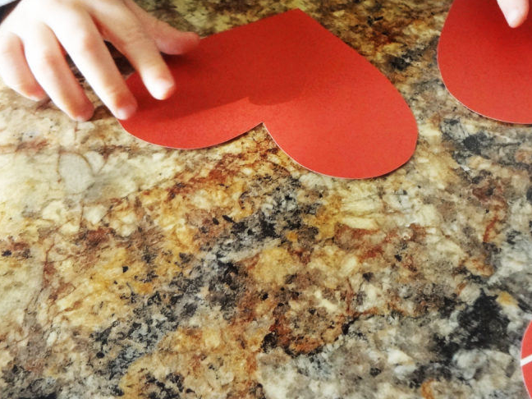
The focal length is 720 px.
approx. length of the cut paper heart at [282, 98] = 0.115 m
